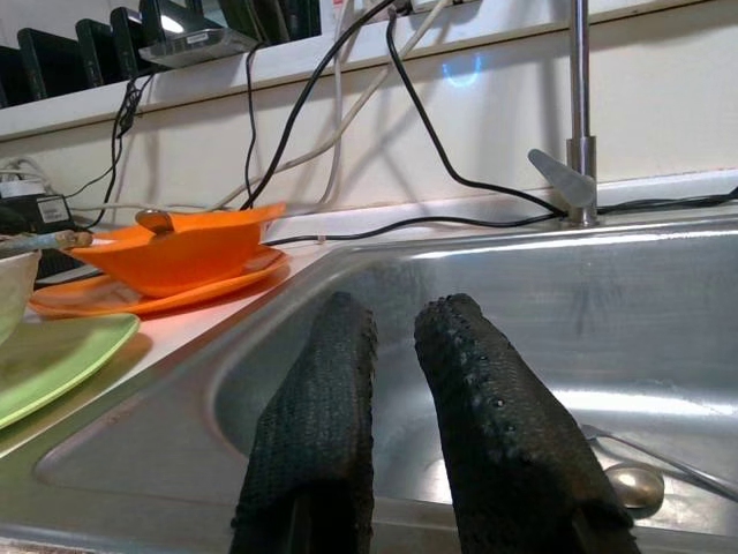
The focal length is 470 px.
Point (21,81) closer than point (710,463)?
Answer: No
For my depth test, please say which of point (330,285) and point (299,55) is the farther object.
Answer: Point (299,55)
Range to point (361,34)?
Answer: Around 520 mm
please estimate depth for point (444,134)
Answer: Around 555 mm
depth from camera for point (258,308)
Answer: Around 358 mm
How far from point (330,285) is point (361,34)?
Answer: Around 293 mm
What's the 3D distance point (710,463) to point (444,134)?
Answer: Around 414 mm
